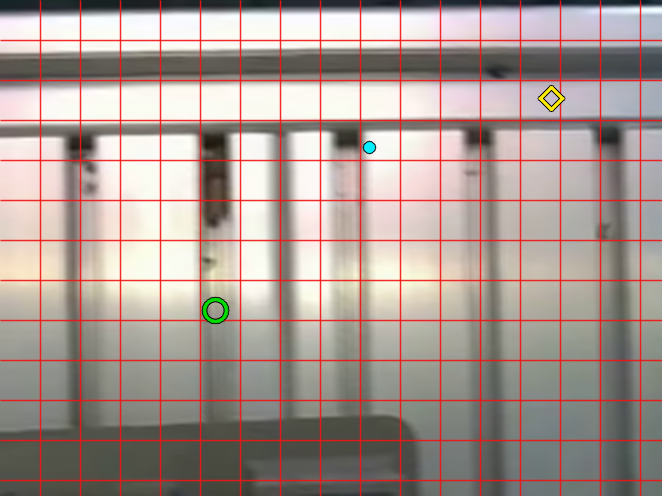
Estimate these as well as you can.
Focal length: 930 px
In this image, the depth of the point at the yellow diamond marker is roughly twenty-nine centimetres.
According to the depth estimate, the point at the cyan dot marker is twenty-eight centimetres from the camera.
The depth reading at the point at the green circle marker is twenty-eight centimetres.
